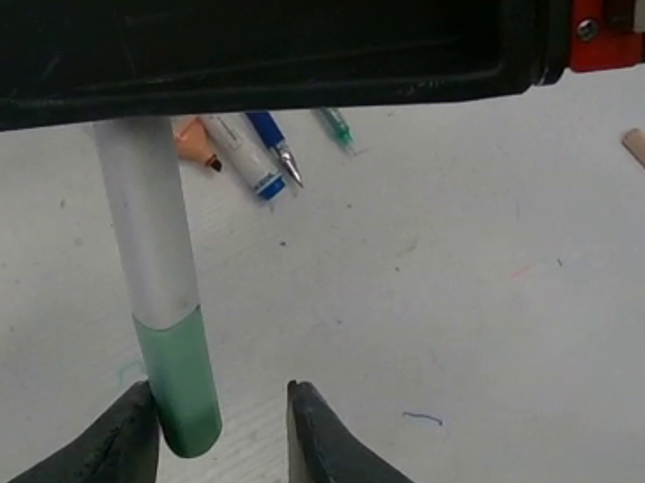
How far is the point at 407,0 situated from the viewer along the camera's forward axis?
0.081m

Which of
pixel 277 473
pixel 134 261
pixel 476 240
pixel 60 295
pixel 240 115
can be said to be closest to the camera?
pixel 134 261

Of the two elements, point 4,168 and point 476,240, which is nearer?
point 4,168

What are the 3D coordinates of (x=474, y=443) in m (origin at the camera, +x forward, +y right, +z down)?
(0.365, 0.080, 0.107)

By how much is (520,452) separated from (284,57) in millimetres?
340

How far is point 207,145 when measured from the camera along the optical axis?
1.079 feet

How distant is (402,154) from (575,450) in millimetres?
193

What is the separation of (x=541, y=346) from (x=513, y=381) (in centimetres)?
3.0

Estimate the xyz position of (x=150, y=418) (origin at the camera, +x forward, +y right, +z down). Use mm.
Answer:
(123, -32, 33)

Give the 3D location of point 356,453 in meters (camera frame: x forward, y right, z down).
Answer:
(0.101, 0.005, 0.031)

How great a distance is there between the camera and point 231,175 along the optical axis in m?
0.340

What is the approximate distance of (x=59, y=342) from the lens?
286 mm

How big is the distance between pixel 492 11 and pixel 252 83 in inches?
1.14

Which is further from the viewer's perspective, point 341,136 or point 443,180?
point 443,180

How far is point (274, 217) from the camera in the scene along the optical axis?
34.5 centimetres

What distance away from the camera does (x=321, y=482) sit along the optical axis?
0.089 meters

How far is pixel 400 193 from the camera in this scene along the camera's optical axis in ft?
1.255

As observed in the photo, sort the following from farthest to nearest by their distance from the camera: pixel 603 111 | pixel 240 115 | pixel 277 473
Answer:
pixel 603 111 > pixel 240 115 > pixel 277 473

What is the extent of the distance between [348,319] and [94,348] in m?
0.127

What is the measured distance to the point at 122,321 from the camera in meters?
0.300

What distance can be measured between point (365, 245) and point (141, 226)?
263 mm

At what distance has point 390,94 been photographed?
0.276ft

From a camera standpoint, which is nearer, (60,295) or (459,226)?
(60,295)
